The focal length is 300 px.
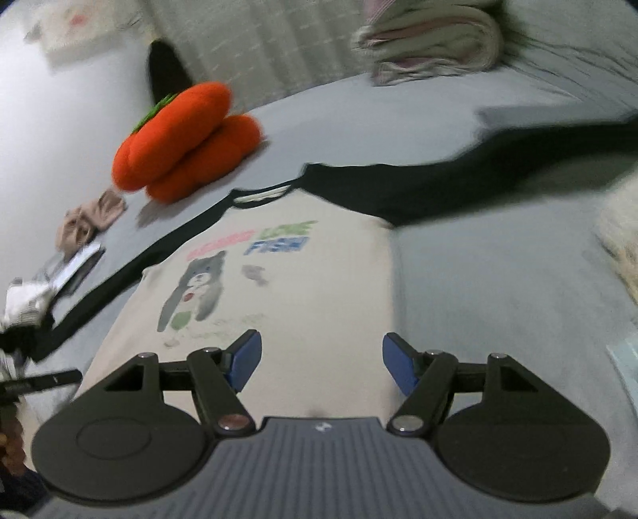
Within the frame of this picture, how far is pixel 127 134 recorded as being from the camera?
191.0 cm

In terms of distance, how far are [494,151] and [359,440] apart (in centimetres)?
29.8

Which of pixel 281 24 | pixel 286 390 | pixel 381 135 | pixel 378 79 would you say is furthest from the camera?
pixel 281 24

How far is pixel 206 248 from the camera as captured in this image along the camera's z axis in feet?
1.314

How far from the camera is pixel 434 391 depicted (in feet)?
0.222

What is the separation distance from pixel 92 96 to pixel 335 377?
263.0 cm

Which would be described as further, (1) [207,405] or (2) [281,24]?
(2) [281,24]

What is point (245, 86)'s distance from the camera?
2.228 metres

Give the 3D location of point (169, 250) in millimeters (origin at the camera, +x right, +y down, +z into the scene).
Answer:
(-243, -24, 432)

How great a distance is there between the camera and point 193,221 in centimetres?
49.9

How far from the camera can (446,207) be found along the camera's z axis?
0.275m

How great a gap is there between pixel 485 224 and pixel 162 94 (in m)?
2.838

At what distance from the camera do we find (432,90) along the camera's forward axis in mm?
646

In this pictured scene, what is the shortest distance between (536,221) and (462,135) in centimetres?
23.1

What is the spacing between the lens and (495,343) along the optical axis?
0.166 metres

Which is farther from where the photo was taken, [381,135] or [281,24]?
[281,24]

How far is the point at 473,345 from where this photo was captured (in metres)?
0.172

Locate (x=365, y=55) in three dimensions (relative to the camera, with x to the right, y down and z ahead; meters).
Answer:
(0.151, -0.710, 0.808)

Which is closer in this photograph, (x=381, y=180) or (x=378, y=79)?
(x=381, y=180)

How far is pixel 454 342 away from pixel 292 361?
0.388 ft

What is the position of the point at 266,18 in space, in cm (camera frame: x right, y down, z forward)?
(-44.7, -202.4, 176.5)

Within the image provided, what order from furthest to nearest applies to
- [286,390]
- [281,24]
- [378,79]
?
[281,24]
[378,79]
[286,390]

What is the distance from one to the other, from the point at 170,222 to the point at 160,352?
37.4cm
